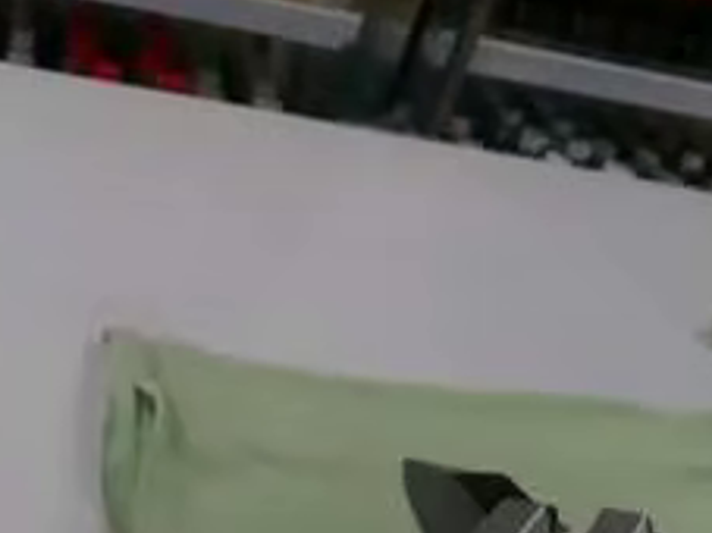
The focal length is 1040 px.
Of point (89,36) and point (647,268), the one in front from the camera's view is point (647,268).
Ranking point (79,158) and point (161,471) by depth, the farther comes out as point (79,158).
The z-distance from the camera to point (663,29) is 1253 mm.
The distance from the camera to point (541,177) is 662 mm.
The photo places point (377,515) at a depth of 351 mm.
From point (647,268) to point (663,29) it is 729 mm.
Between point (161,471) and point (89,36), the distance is 896 mm.
